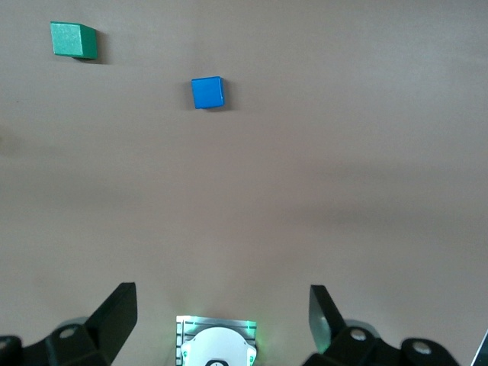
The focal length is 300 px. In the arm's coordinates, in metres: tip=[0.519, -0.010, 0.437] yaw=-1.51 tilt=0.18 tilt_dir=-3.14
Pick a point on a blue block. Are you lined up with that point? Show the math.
Blue block: at (207, 88)
Going straight down, the gripper lands at: (240, 149)
Gap right in the picture ≈ -0.053 m
Gap up in the picture ≈ 0.116 m
Picture right, in the arm's axes = (cos(yaw), sin(yaw)) = (cos(-1.51), sin(-1.51)) = (0.061, -0.998)
Picture up, in the arm's axes = (-sin(yaw), cos(yaw)) = (0.998, 0.061)
Move = gap right × picture right + gap up × picture up = -0.053 × (0.061, -0.998) + 0.116 × (0.998, 0.061) = (0.113, 0.060) m
New position = tip + move = (0.519, -0.010) + (0.113, 0.060) = (0.632, 0.050) m
Length of the move = √(0.113² + 0.060²) = 0.128 m
Lined up (within 0.02 m)? 0.128 ≥ 0.02, so no
